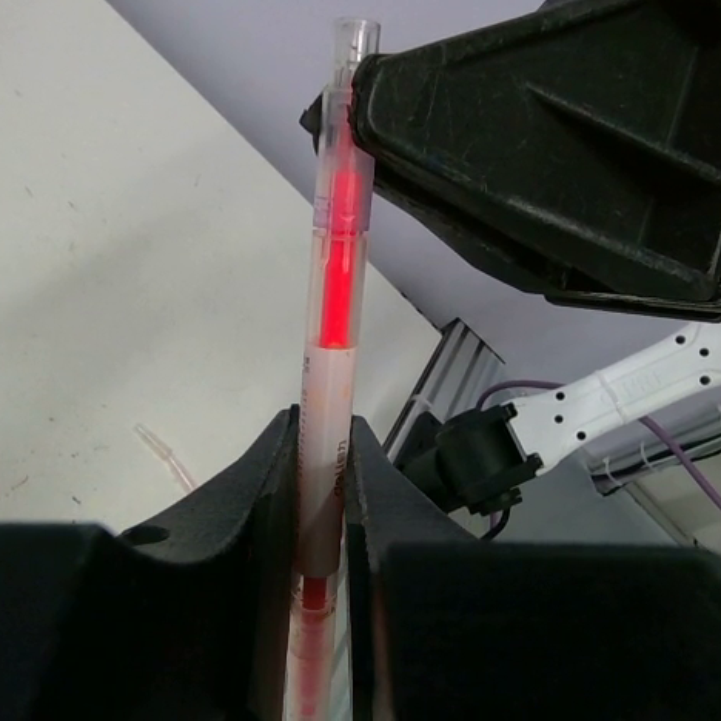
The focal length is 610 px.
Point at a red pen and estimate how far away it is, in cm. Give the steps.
Location: (336, 290)
Edge pixels: (302, 368), (354, 372)
Size in the image = sqrt((354 - 302)^2 + (372 - 368)^2) = 52 px
True size: about 1.0 cm
Distance from the camera = focal length * true size / size in the image = 610 * 1.0 / 52 = 11.7 cm
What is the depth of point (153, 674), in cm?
4.7
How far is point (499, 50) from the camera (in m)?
0.102
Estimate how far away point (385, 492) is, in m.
0.094
